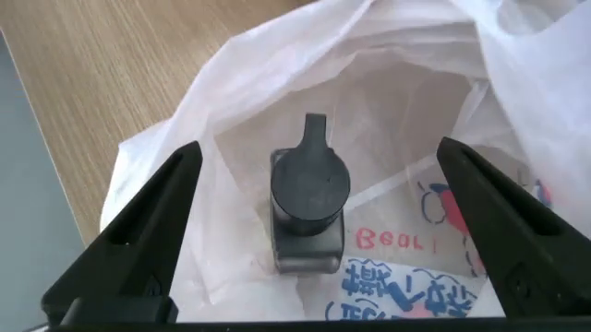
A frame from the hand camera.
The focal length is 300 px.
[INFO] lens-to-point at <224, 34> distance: 270 millimeters
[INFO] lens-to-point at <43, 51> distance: 256 millimeters
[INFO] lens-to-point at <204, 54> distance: 261 millimeters
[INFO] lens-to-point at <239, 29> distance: 273 millimeters
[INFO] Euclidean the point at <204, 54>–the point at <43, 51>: 138 millimeters
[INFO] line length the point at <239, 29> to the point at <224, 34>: 15 millimeters
